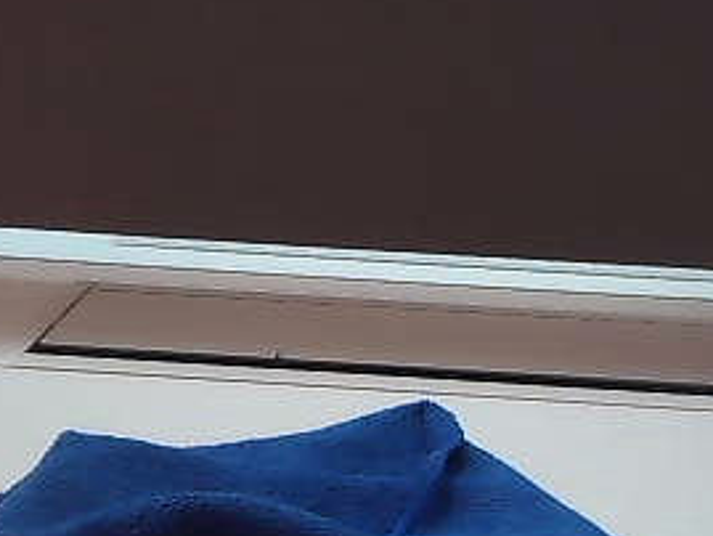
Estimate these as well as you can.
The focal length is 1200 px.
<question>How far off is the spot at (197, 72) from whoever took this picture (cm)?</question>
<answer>67.5</answer>
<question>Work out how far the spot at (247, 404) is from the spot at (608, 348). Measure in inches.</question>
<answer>7.6</answer>
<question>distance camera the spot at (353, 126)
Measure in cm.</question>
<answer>67.4</answer>
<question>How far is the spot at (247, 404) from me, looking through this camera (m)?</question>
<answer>0.555</answer>
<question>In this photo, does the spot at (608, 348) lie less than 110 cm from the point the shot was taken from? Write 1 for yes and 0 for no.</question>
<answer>1</answer>
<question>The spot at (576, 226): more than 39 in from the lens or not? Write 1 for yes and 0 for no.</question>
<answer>0</answer>
